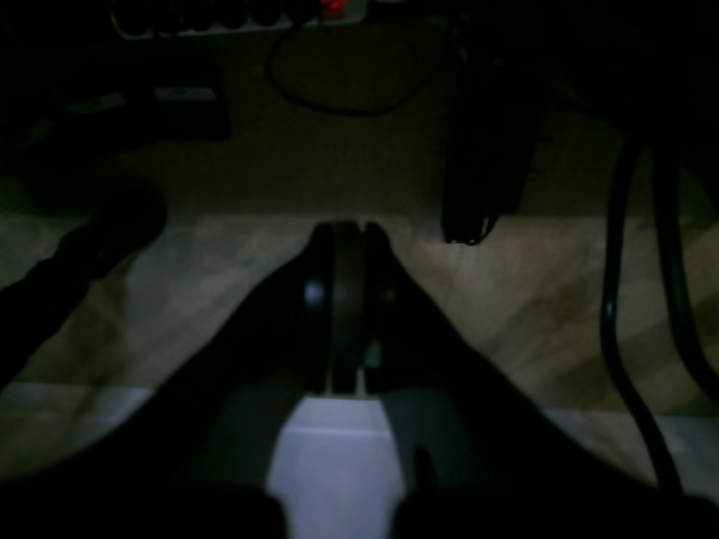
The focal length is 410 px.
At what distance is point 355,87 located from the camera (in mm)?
593

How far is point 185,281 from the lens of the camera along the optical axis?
2.718 feet

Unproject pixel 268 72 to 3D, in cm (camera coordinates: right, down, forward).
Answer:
(-13.1, -28.4, 58.1)

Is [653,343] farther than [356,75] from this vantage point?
Yes

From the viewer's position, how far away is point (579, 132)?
0.633m

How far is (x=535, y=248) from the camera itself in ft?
2.506

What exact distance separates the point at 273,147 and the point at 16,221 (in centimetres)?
55.3

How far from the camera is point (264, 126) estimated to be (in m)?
0.631

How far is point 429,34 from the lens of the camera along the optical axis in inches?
21.65

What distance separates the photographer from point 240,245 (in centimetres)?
76.9

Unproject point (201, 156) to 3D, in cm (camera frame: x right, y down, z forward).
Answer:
(-26.1, -18.8, 66.2)

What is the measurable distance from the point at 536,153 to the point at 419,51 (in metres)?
0.245

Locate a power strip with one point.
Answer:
(226, 19)

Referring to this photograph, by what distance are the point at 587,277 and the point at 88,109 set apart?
2.973 feet

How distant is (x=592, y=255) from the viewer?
770 mm

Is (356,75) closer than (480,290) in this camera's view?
Yes

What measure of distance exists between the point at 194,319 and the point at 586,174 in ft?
2.669
